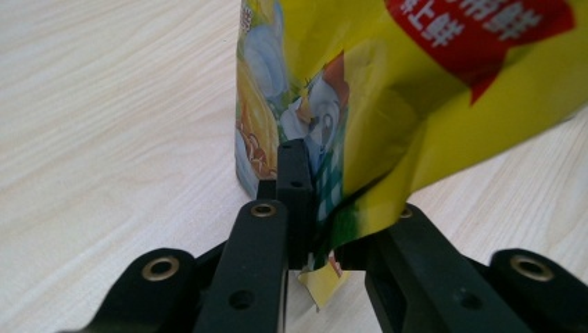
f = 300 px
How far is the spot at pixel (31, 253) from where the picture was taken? roughly 140 millimeters
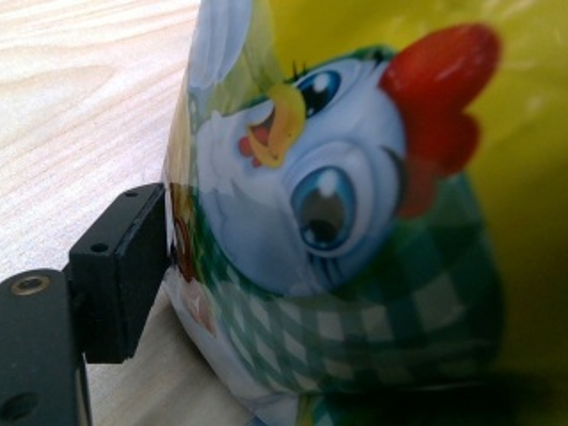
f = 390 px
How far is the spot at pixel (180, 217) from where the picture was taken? roughly 86 millimeters
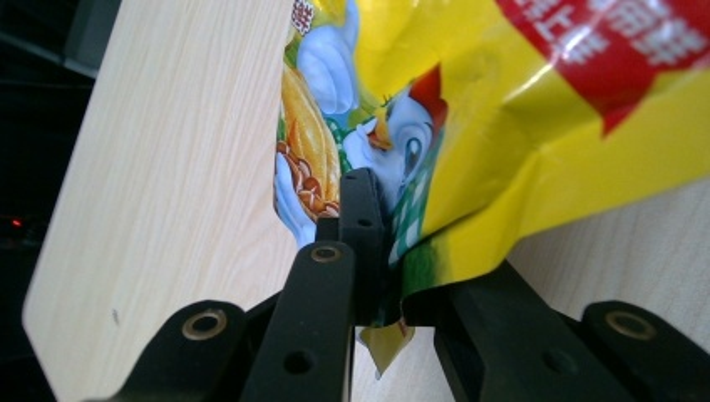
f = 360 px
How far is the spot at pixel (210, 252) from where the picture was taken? roughly 247 millimeters
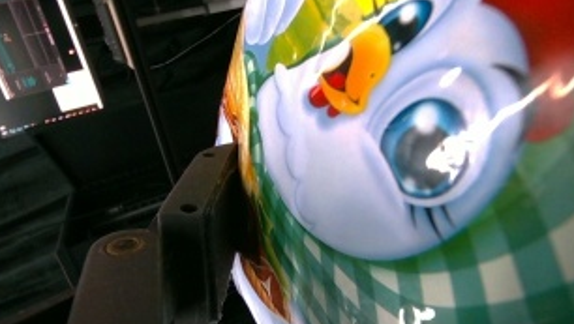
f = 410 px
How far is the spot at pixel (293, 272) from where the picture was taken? roughly 85 millimeters
